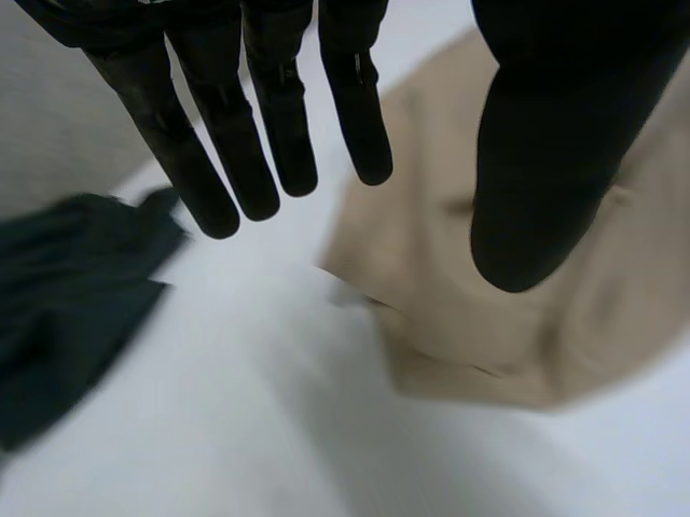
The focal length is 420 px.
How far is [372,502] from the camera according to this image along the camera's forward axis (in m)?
0.217

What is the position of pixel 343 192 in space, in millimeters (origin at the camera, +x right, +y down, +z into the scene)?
(-2, -64, 390)

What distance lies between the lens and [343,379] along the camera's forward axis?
0.868 ft

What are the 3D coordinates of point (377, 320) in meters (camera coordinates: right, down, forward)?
(0.021, 0.039, 0.284)

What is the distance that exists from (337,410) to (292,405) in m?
0.032

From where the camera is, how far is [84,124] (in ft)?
1.972

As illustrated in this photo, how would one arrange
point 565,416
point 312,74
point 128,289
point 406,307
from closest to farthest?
point 565,416 < point 406,307 < point 128,289 < point 312,74

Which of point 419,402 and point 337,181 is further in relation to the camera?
point 337,181

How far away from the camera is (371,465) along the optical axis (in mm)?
228

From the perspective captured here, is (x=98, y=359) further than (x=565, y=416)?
Yes

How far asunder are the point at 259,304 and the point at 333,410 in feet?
0.384

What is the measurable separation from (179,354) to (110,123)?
453mm

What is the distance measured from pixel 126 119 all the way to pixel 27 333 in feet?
1.302

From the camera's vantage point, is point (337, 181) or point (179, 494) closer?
point (179, 494)

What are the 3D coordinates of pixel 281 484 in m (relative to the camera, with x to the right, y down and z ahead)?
(-0.036, 0.126, 0.238)

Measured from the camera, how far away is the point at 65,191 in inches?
24.37

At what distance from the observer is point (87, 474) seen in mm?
288

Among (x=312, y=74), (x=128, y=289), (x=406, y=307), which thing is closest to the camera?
(x=406, y=307)

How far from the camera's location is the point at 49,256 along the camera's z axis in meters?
0.413

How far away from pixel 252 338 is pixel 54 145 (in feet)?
1.607

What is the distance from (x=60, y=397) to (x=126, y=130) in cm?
44.1

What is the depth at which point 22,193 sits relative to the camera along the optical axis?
58.9 centimetres

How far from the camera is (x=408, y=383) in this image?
0.824 feet
